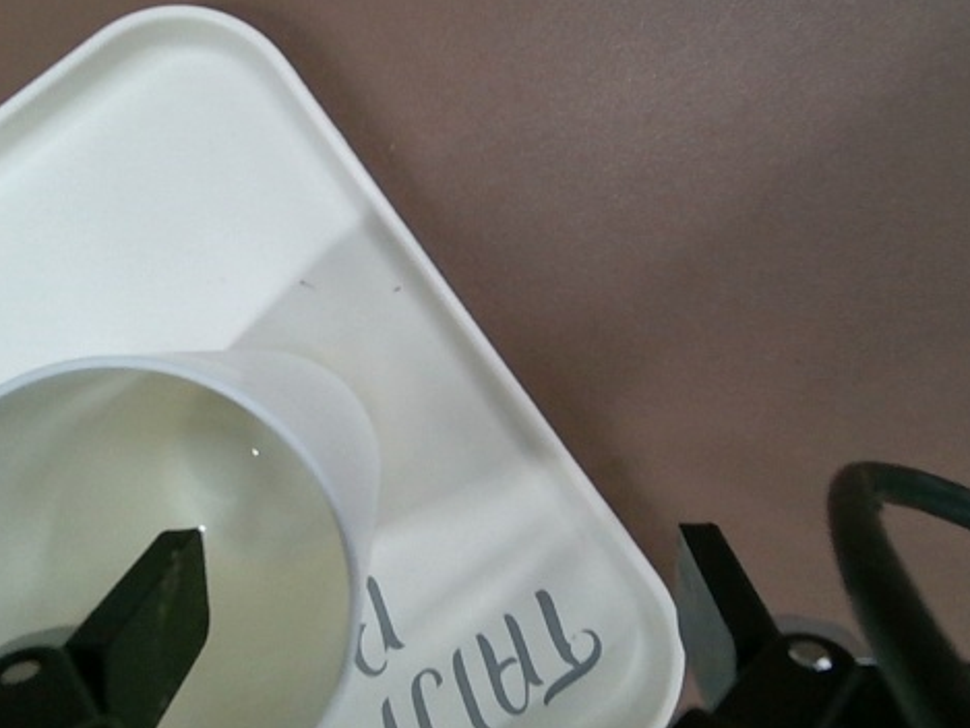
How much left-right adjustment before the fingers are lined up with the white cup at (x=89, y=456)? left: 80 mm
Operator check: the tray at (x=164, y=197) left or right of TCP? left
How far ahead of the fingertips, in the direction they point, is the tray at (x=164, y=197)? 50 mm
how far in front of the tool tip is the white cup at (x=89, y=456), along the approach 18 mm
